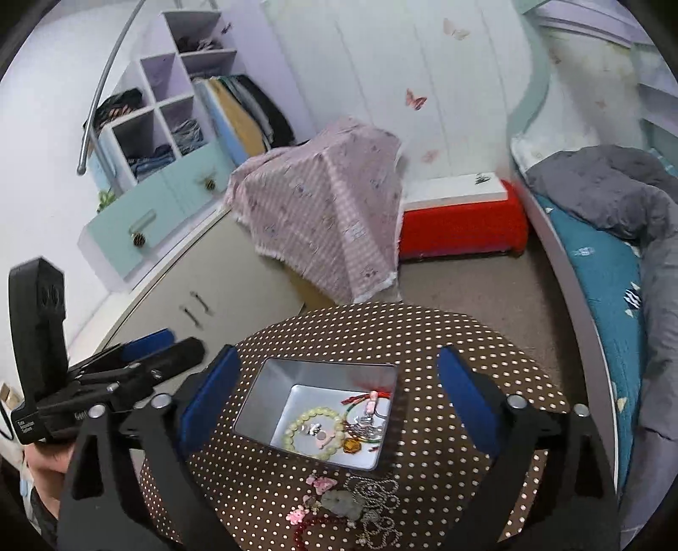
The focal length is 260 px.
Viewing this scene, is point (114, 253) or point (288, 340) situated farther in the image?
point (114, 253)

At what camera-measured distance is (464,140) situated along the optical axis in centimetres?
120.8

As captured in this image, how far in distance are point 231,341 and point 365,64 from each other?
153.5 centimetres

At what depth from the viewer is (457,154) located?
1283 millimetres

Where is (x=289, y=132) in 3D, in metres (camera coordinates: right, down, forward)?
(-0.280, -0.826, 1.319)

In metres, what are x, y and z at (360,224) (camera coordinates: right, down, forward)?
(0.079, -0.179, 0.896)

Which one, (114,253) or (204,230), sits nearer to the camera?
(114,253)

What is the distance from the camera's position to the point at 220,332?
92.7 centimetres

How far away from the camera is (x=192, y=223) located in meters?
0.935

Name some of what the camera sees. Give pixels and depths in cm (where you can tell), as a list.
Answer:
- pale green bead bracelet (304, 418)
- pink checked cloth (326, 204): 91.9 cm
- brown polka-dot round table (424, 339): 29.1 cm
- grey metal box (263, 382): 25.4 cm
- red storage bench (462, 221): 118.6 cm
- chain (326, 441)

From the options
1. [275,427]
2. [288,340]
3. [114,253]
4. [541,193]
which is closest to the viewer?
[275,427]

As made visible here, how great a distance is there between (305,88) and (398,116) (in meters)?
0.571

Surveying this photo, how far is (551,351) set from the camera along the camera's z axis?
2.506 ft

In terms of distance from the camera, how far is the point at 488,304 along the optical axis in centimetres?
108.2

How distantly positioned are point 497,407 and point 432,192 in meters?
1.401

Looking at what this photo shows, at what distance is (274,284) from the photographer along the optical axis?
123.8 centimetres

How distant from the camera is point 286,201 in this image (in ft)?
3.230

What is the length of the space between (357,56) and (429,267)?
128.1cm
